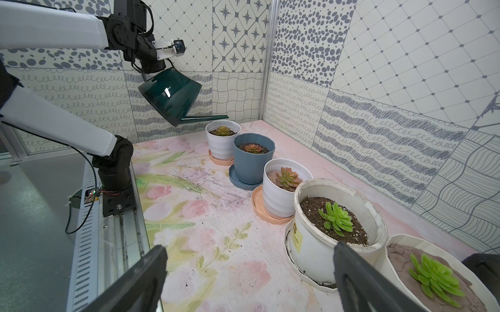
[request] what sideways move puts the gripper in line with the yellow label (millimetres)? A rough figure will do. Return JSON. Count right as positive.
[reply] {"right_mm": 99}
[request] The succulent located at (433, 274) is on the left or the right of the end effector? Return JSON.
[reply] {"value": "right"}
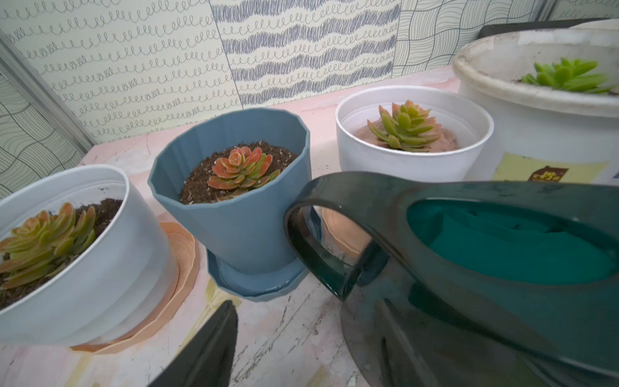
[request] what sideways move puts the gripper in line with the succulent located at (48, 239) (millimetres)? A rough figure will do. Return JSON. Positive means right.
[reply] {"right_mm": -190}
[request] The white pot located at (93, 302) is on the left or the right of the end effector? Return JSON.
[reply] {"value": "left"}
